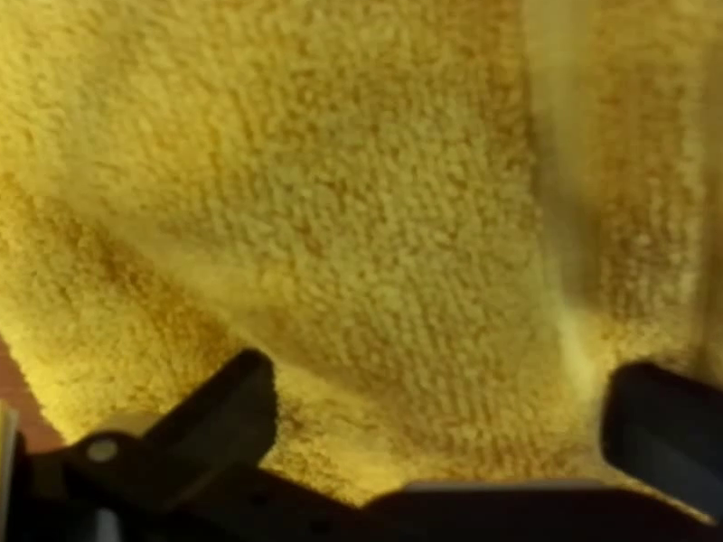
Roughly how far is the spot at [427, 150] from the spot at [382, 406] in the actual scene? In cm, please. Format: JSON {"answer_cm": 6.4}
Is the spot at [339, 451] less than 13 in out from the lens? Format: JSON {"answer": true}
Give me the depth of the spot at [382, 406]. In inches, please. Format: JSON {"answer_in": 6.5}
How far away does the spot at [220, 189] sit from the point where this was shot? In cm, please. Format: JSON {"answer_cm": 14.3}
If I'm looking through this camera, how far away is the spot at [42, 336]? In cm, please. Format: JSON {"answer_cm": 15.6}
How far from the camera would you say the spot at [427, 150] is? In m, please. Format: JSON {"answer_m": 0.143}
